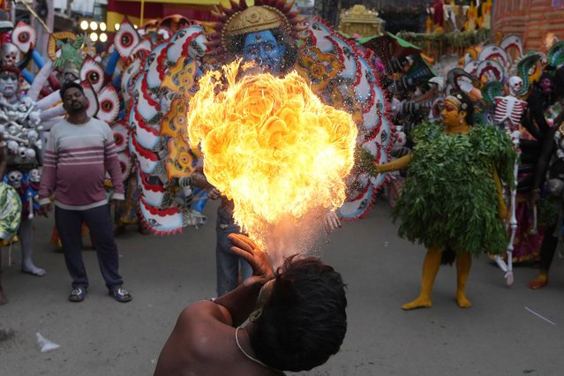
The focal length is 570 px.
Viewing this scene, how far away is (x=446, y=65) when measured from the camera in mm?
10922

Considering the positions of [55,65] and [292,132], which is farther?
[55,65]

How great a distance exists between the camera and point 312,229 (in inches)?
105

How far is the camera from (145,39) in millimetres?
6543

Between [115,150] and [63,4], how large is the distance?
27.0 metres

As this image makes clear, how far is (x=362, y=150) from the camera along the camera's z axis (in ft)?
14.2

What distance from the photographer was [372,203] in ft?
14.5

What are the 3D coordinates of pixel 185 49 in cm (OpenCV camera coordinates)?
(-82, -118, 488)

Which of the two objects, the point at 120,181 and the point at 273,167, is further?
the point at 120,181

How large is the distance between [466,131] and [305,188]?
2.69 metres

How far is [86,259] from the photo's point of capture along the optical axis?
595cm

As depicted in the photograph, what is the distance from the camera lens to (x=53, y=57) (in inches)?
216

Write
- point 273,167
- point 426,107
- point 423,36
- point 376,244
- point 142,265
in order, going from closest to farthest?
point 273,167 → point 142,265 → point 376,244 → point 426,107 → point 423,36

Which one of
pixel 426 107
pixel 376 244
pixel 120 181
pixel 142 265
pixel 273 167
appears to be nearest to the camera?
pixel 273 167

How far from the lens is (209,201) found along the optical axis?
895cm

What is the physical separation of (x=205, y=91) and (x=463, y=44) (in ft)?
52.7

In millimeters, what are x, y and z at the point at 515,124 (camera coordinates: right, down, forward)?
(2257, -618, 5504)

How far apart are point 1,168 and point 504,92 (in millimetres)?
5025

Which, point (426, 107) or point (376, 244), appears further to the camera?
point (426, 107)

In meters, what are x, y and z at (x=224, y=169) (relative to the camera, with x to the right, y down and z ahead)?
(-0.25, -0.08, 2.51)

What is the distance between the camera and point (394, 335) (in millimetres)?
4379

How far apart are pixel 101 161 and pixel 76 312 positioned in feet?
4.03

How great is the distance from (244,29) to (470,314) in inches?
120
